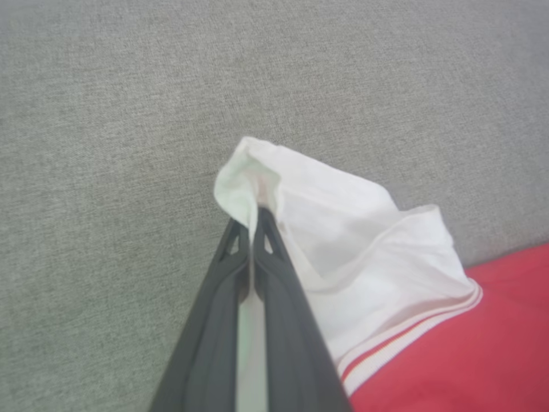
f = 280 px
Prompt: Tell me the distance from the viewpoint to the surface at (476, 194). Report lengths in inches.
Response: 7.9in

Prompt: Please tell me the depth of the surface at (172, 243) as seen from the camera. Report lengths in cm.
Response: 14.6cm

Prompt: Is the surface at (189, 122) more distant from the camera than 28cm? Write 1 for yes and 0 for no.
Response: 0

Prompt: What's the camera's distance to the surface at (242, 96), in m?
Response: 0.172m

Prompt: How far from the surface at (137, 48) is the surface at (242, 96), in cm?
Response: 7.2cm

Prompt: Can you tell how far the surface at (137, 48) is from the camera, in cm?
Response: 16.5cm

